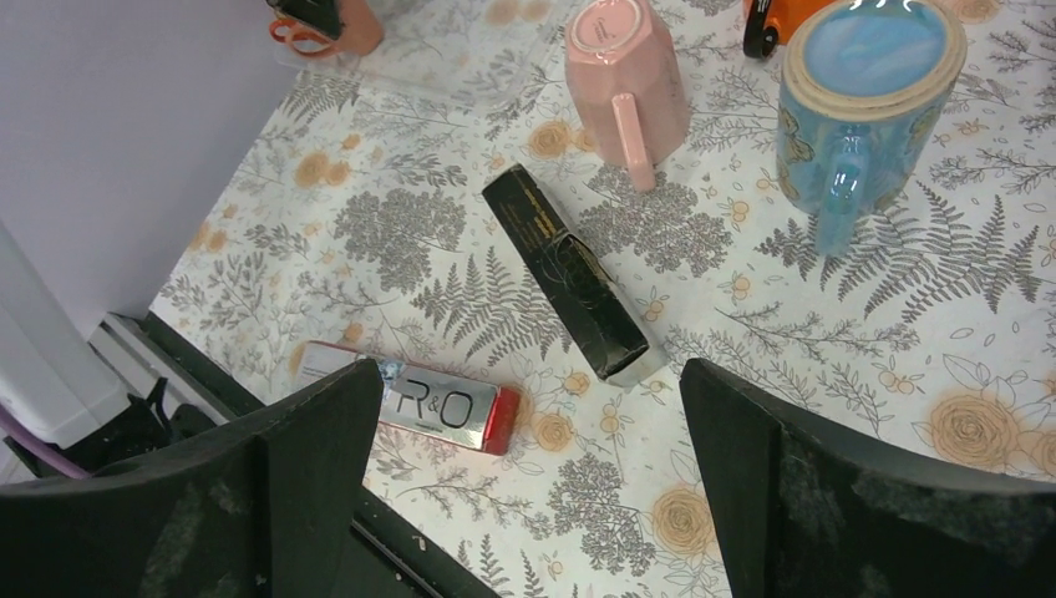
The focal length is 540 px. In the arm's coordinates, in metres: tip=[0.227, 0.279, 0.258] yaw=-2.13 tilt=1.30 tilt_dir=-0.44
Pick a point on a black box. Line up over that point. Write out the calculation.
Black box: pixel (625, 355)
Where the gripper would land: (676, 465)
Error right in the picture ~ -0.017 m
Error up in the picture ~ 0.063 m
Picture right, in the arm's axes = (cos(yaw), sin(yaw)) = (cos(-2.13), sin(-2.13)) = (-0.531, -0.848)
Picture up, in the arm's axes = (-sin(yaw), cos(yaw)) = (0.848, -0.531)
Move = error right * picture right + error up * picture up = -0.017 * (-0.531, -0.848) + 0.063 * (0.848, -0.531) = (0.062, -0.019) m
New position = tip + move = (0.227, 0.279) + (0.062, -0.019) = (0.289, 0.260) m
Length of the move = sqrt(0.062**2 + (-0.019)**2) = 0.065 m
Lined up before the move (within 0.02 m)? 0.065 >= 0.02, so no
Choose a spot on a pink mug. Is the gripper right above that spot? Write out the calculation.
Pink mug: pixel (622, 65)
Where the gripper would land: (676, 465)
Error right in the picture ~ 0.008 m (as if seen from straight overhead; perspective puts the point's pixel left of the landing spot)
Error up in the picture ~ 0.238 m
Picture right, in the arm's axes = (cos(yaw), sin(yaw)) = (cos(-2.13), sin(-2.13)) = (-0.531, -0.848)
Picture up, in the arm's axes = (-sin(yaw), cos(yaw)) = (0.848, -0.531)
Move = error right * picture right + error up * picture up = 0.008 * (-0.531, -0.848) + 0.238 * (0.848, -0.531) = (0.198, -0.133) m
New position = tip + move = (0.227, 0.279) + (0.198, -0.133) = (0.425, 0.146) m
Length of the move = sqrt(0.198**2 + (-0.133)**2) = 0.239 m
Lined up (within 0.02 m)? 0.239 >= 0.02, so no
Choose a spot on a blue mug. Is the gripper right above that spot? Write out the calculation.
Blue mug: pixel (878, 50)
Where the gripper would land: (676, 465)
Error right in the picture ~ 0.143 m
Error up in the picture ~ 0.191 m
Picture right, in the arm's axes = (cos(yaw), sin(yaw)) = (cos(-2.13), sin(-2.13)) = (-0.531, -0.848)
Picture up, in the arm's axes = (-sin(yaw), cos(yaw)) = (0.848, -0.531)
Move = error right * picture right + error up * picture up = 0.143 * (-0.531, -0.848) + 0.191 * (0.848, -0.531) = (0.086, -0.223) m
New position = tip + move = (0.227, 0.279) + (0.086, -0.223) = (0.313, 0.056) m
Length of the move = sqrt(0.086**2 + (-0.223)**2) = 0.239 m
Lined up (within 0.02 m)? 0.239 >= 0.02, so no
